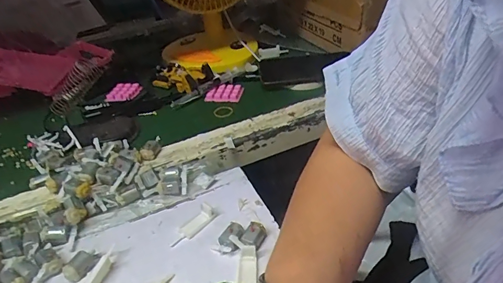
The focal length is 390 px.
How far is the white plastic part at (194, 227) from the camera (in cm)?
43.1
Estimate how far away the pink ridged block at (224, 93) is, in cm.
66.7
